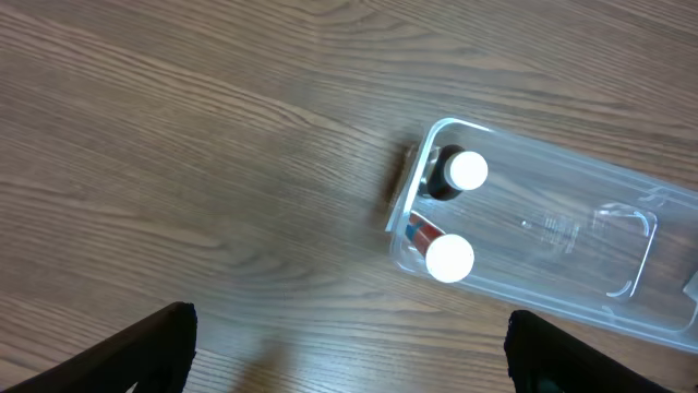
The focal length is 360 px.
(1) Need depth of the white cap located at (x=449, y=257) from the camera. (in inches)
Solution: Around 9.7 inches.
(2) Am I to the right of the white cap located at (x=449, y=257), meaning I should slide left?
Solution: No.
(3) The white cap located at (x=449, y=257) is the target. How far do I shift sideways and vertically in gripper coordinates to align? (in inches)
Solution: Right: 2.8 inches, then down: 2.9 inches.
